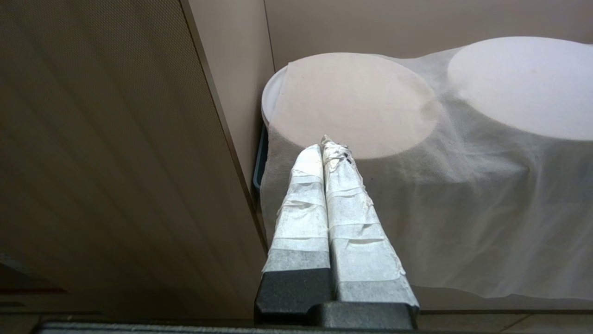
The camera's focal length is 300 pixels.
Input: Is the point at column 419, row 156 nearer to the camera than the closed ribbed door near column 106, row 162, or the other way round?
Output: the point at column 419, row 156
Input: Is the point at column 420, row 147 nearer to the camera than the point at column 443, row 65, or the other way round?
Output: the point at column 420, row 147
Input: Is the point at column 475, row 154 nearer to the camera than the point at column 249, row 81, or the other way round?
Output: the point at column 475, row 154
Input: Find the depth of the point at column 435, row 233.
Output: 392 millimeters
